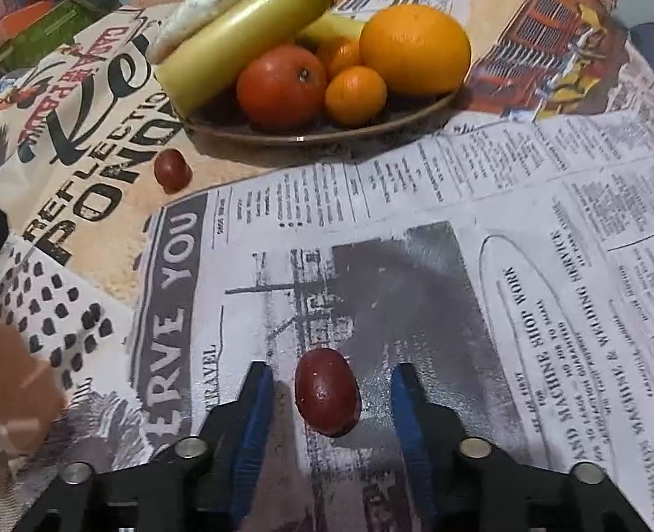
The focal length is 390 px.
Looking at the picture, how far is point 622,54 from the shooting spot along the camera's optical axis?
25.7cm

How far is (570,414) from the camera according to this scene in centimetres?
10.9

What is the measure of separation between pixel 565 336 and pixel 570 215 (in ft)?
0.207

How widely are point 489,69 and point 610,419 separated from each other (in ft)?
0.751

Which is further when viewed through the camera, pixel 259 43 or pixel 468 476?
pixel 259 43

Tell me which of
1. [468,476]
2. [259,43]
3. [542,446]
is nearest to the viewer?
[468,476]

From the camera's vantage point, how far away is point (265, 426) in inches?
3.71

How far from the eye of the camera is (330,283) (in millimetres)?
154

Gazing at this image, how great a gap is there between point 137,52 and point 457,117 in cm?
30.5

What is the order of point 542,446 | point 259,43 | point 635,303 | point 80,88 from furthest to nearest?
point 80,88, point 259,43, point 635,303, point 542,446

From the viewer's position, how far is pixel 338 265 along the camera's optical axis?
15.8 centimetres

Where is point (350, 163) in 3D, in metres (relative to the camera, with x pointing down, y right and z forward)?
(-0.051, 0.012, 0.190)

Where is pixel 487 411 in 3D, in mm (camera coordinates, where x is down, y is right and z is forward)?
(49, 54, 116)

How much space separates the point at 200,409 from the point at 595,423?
0.141 meters

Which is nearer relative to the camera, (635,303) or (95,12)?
(635,303)

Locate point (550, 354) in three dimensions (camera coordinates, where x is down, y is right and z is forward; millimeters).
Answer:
(32, 83, 125)

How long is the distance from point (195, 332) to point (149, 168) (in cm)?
12.4

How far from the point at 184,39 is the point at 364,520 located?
24.0 centimetres

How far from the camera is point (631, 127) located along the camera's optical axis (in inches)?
7.22

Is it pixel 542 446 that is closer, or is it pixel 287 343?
pixel 542 446

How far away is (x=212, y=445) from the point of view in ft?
0.252

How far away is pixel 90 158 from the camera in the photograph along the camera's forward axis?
23.4 centimetres

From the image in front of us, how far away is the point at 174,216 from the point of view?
0.186 meters
